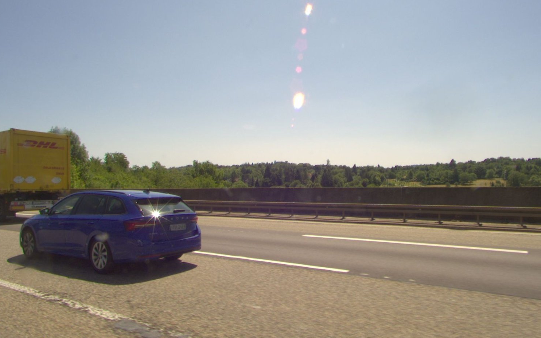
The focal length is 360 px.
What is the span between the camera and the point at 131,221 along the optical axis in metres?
6.08

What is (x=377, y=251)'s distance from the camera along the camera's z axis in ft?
27.8

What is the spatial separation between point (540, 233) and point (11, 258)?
1472 cm

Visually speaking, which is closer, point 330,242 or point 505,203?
point 330,242

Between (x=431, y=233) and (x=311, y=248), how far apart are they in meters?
5.10

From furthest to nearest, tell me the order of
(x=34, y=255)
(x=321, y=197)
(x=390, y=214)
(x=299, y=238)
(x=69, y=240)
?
1. (x=321, y=197)
2. (x=390, y=214)
3. (x=299, y=238)
4. (x=34, y=255)
5. (x=69, y=240)

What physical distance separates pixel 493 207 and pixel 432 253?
599 centimetres

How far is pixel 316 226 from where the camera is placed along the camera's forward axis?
559 inches

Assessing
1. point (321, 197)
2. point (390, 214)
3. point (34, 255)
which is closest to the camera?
point (34, 255)

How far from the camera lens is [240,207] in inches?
740

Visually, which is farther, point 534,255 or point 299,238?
point 299,238

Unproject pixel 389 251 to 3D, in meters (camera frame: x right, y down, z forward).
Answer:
(2.84, 1.89, 8.33)

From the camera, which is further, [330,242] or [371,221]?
[371,221]

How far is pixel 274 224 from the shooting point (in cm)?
1475

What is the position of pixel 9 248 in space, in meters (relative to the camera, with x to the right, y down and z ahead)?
(-6.56, 1.94, 9.15)

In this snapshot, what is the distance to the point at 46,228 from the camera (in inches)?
295

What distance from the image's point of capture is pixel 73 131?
54618mm

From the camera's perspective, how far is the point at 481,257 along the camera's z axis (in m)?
7.63

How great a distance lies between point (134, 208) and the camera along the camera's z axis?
6302 millimetres

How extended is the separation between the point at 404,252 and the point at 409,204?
733 cm

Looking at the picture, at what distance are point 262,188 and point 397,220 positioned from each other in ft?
24.7

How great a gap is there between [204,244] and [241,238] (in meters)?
4.12

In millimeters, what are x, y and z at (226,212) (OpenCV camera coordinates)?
(-2431, 2348, 20173)
